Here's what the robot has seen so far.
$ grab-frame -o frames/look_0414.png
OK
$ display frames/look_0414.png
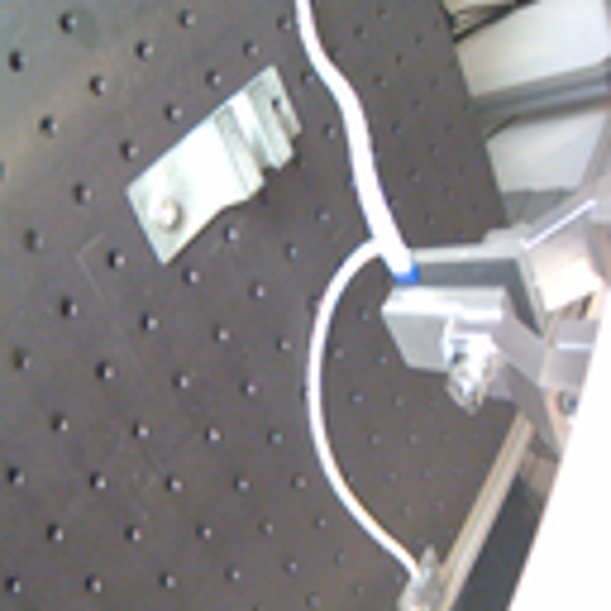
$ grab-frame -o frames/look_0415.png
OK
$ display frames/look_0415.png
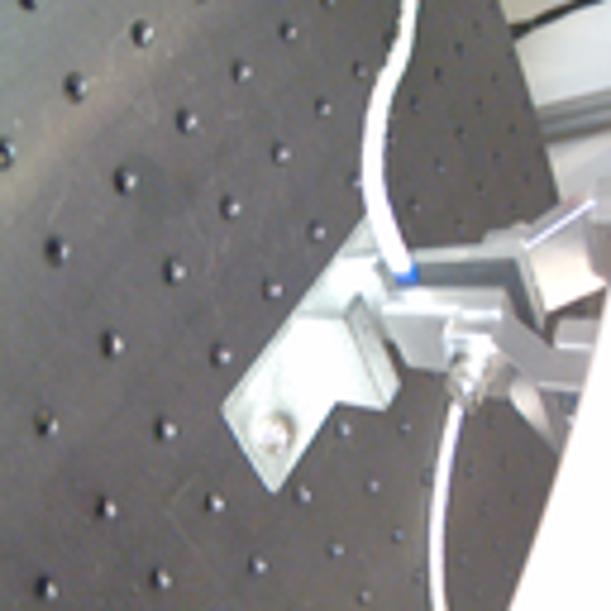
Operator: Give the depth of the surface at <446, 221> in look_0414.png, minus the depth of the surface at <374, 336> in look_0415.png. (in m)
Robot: 0.169
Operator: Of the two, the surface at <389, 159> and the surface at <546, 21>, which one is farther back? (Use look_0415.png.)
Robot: surface at <546, 21>
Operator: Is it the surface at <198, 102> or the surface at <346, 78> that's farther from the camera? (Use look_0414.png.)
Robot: surface at <346, 78>
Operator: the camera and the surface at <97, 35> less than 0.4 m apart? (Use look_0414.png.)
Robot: Yes
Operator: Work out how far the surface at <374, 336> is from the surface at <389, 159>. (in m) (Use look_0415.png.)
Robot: 0.070
